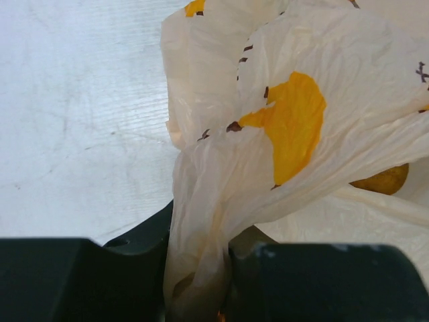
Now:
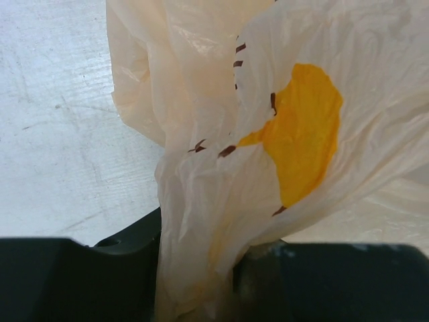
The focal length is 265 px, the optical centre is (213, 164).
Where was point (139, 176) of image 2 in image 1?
[170, 193]
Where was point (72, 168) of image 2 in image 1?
[117, 182]
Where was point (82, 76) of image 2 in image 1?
[134, 110]
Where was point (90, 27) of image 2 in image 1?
[144, 76]
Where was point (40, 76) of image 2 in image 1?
[103, 110]
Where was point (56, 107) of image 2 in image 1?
[112, 134]
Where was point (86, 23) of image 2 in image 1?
[142, 72]
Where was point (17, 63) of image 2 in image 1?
[89, 100]
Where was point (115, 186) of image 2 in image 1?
[150, 200]
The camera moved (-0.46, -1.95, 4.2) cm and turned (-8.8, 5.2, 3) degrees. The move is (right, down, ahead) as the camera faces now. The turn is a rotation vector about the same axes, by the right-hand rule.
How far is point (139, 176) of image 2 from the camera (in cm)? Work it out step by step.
Match in image 1: (170, 193)
Lens distortion: small
Corrected for the turn = (170, 193) rotated by (8.8, -5.2, -3) degrees = (146, 155)
Parallax in y = 155 - 176 = -21 px
Pixels from centre = 155 - 164 = -9 px
Depth = (focal length * move down - pixels from centre * move ahead) / parallax = (265 * (-1.95) - (-9) * 4.2) / (-21) = (-516.75 - (-37.8)) / (-21) = -478.95 / (-21) = 22.8 cm
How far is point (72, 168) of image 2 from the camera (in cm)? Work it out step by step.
Match in image 1: (117, 182)
Lens distortion: small
Corrected for the turn = (117, 182) rotated by (8.8, -5.2, -3) degrees = (89, 147)
Parallax in y = 147 - 168 = -21 px
Pixels from centre = 147 - 164 = -17 px
Depth = (focal length * move down - pixels from centre * move ahead) / parallax = (265 * (-1.95) - (-17) * 4.2) / (-21) = (-516.75 - (-71.4)) / (-21) = -445.35 / (-21) = 21.2 cm
